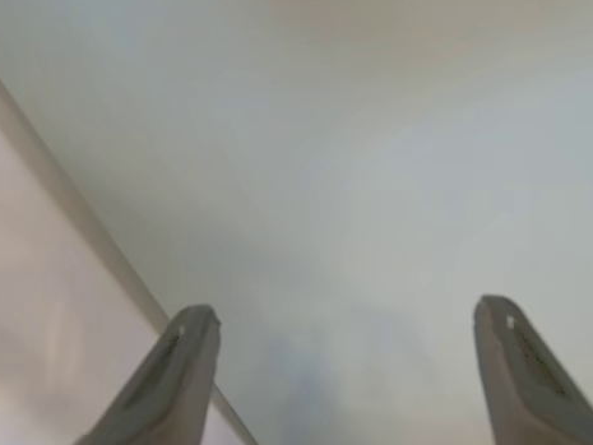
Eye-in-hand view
Where along the depth axis is point (x=117, y=227), counting from the camera, in centimetres?
26.2 cm
What's the camera's distance to point (x=454, y=319), in centimetres?
30.7 cm
Checking: how far is point (x=83, y=253) from my camera right now, in centimetres?
27.4 cm
Could you work out the distance between point (x=117, y=227) and point (x=467, y=100), in centimetres?
14.8 cm
Has point (x=467, y=100) got more than 40 cm of space between it and the camera? Answer yes or no.
no
